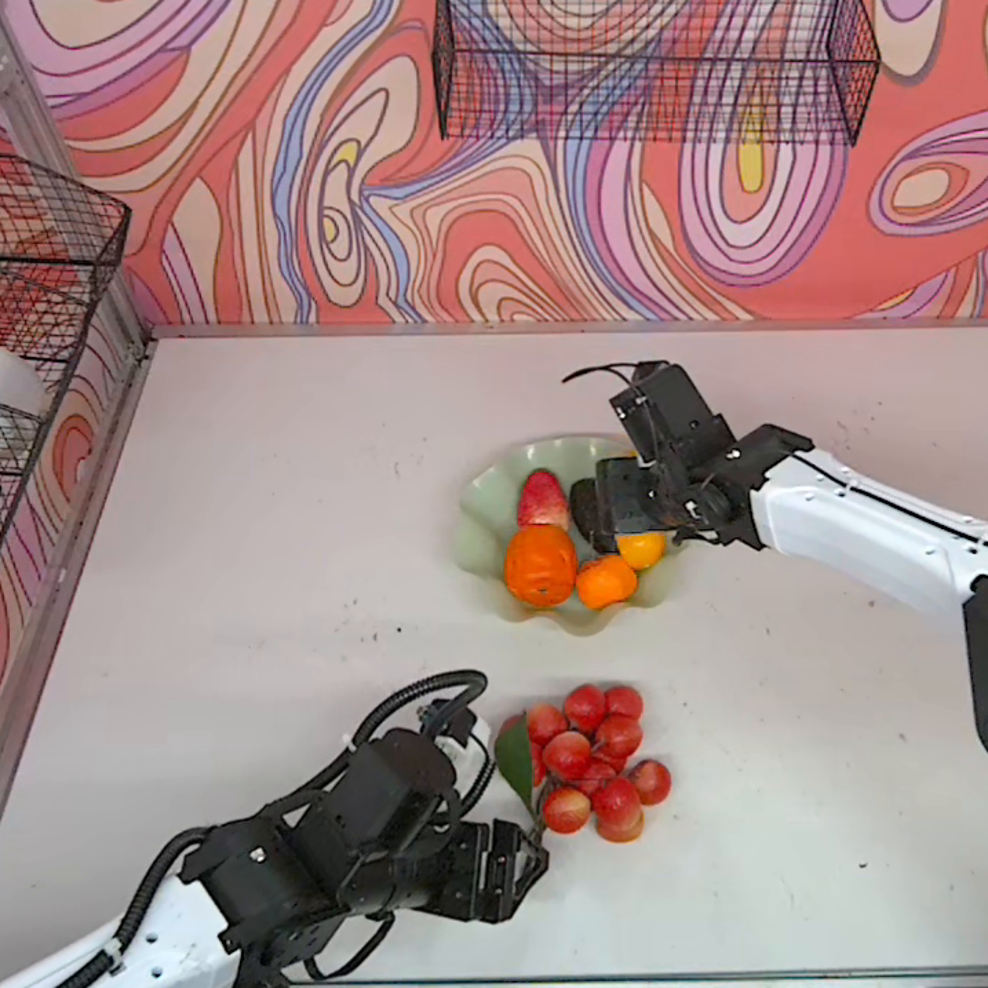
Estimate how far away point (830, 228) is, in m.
1.180
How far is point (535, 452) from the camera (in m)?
1.045
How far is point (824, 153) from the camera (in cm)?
111.3
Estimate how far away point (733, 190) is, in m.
1.144
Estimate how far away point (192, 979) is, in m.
0.537
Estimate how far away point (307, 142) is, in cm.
108.6
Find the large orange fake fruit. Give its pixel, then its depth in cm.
(540, 560), 96.0 cm
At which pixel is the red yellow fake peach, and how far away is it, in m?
(542, 500), 1.019 m
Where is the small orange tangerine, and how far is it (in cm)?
(601, 579), 95.7 cm
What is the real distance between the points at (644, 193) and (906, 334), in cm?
38.9
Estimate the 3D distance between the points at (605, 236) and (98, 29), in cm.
56.2
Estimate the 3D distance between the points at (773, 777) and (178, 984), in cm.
52.6
